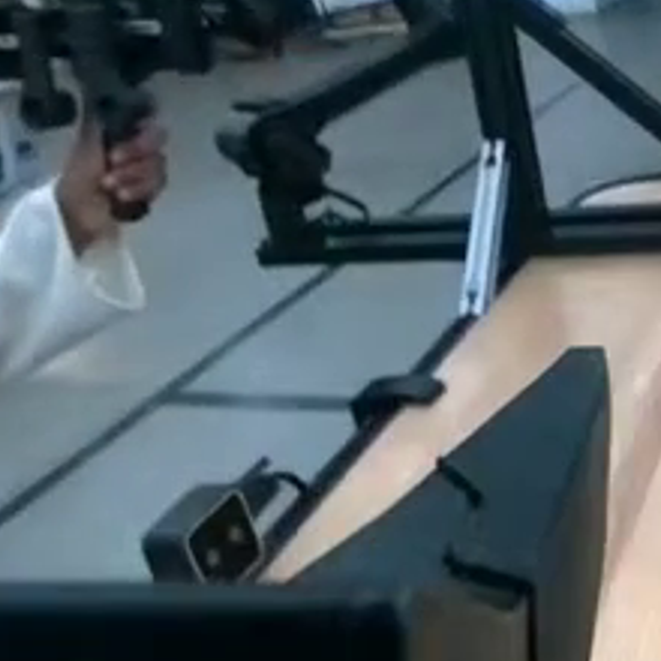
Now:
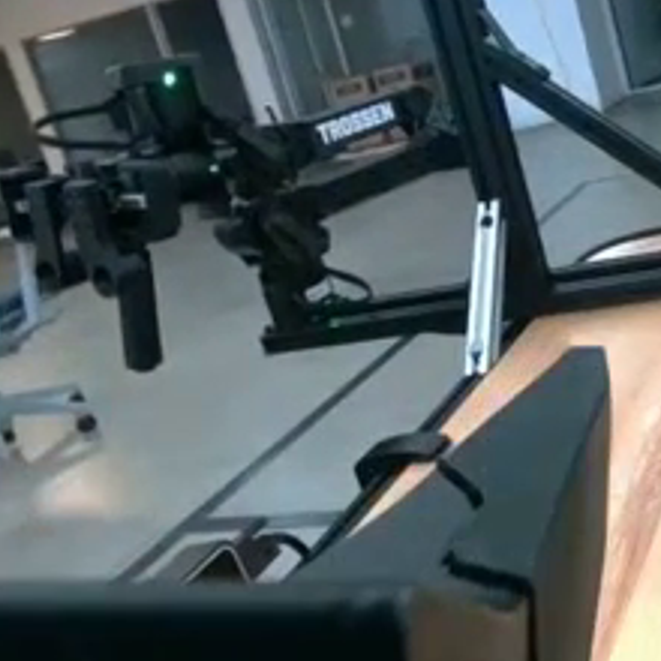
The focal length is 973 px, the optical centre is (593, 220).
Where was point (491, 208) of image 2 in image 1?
[496, 148]
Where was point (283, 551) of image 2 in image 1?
[283, 486]
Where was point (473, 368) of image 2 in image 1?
[468, 307]
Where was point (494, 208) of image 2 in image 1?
[499, 148]
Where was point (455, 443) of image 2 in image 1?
[450, 387]
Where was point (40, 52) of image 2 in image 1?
out of view
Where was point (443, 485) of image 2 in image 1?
on the gripper
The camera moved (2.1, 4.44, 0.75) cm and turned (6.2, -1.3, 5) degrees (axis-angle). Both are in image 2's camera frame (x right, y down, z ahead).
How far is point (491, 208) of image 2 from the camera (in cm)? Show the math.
Match in image 1: (496, 148)
Lens distortion: small
Without the rotation = (496, 148) rotated by (-6.2, 1.3, -5) degrees = (517, 261)
Shift in y = 261 - 208 = 53 px
Pixels from centre = 261 - 220 = 41 px
Depth = (focal length * move down - pixels from centre * move ahead) / shift = (973 * 4.44 - 41 * 0.75) / 53 = (4320.12 - 30.75) / 53 = 4289.37 / 53 = 80.9 cm
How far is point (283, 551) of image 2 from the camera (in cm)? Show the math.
Match in image 1: (283, 486)
Lens distortion: small
Without the rotation = (283, 486) rotated by (-6.2, 1.3, -5) degrees = (326, 627)
Shift in y = 627 - 551 = 76 px
Pixels from centre = 627 - 220 = 407 px
Depth = (focal length * move down - pixels from centre * move ahead) / shift = (973 * 4.44 - 407 * 0.75) / 76 = (4320.12 - 305.25) / 76 = 4014.87 / 76 = 52.8 cm
